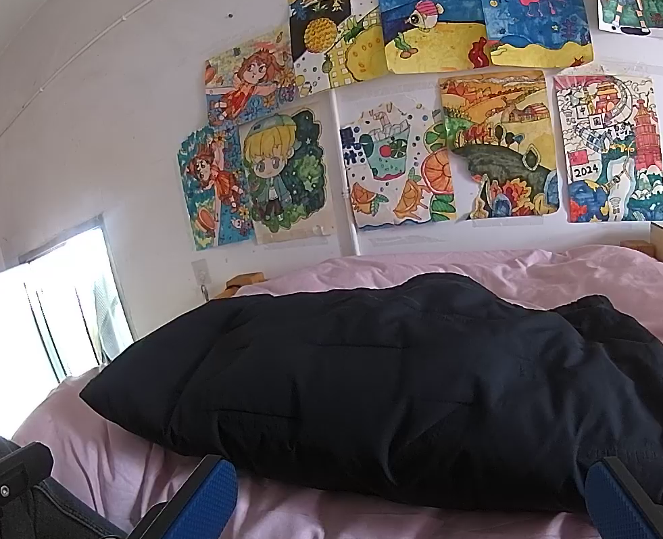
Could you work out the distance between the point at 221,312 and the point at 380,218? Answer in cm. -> ~66.6cm
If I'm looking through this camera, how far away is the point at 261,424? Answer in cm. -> ~25.8cm
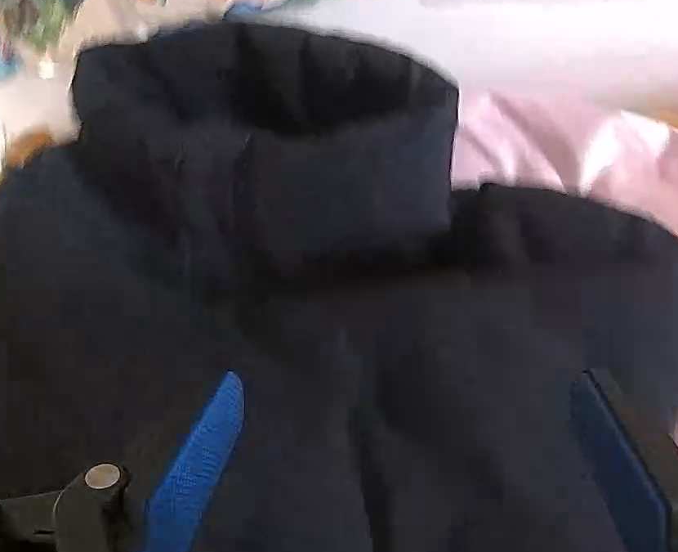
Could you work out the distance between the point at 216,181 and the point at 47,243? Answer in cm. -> ~13.7cm
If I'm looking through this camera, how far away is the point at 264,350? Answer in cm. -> ~21.2cm
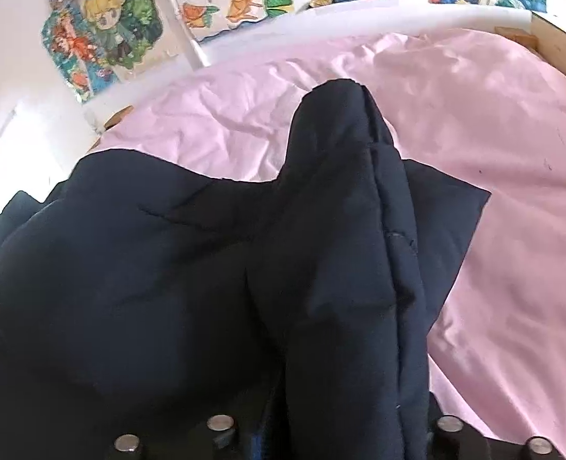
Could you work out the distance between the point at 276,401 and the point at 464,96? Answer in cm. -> ~36.5cm
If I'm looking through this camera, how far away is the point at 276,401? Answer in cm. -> ~8.8cm
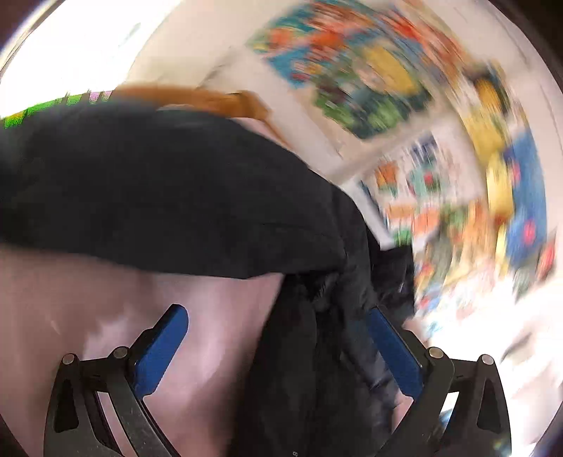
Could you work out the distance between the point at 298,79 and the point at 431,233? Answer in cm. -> ~60.1cm
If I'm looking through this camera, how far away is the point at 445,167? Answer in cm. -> ~46.3cm
